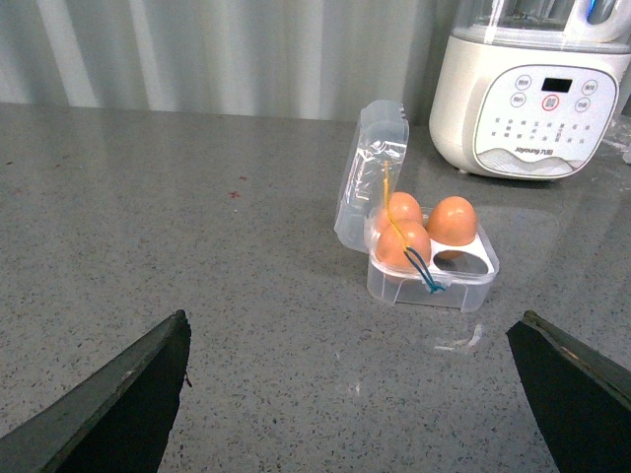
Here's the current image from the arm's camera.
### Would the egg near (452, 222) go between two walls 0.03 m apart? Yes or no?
no

